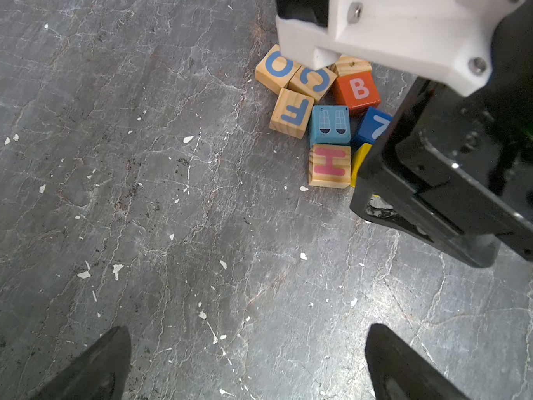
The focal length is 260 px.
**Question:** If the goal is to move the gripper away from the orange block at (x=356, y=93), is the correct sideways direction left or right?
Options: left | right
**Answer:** left

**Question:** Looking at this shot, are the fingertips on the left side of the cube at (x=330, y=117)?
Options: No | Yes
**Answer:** Yes

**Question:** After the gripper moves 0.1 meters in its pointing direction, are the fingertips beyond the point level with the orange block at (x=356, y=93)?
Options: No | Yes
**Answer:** No

